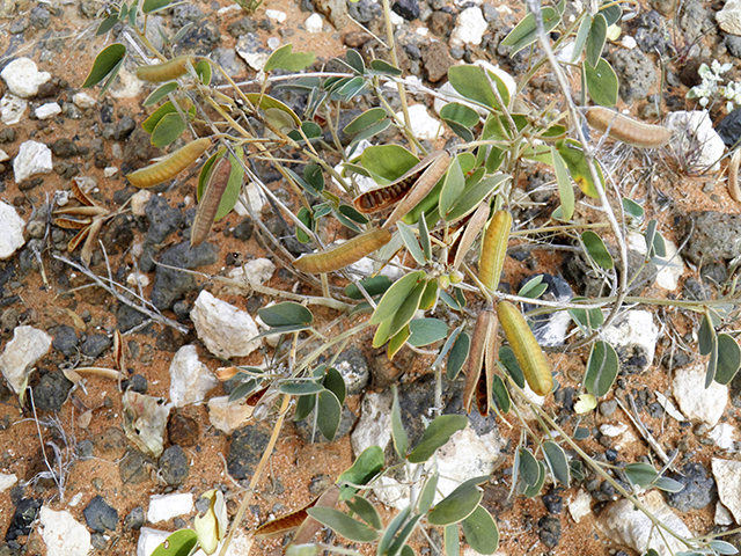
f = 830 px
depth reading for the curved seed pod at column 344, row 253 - 13 in
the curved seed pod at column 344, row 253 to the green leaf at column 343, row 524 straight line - 4 in
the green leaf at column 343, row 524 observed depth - 12 in
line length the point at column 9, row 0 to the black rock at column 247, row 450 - 14 in
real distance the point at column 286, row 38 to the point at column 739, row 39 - 12 in
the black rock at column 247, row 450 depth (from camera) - 17 in
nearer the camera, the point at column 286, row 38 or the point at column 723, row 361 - The point at column 723, row 361
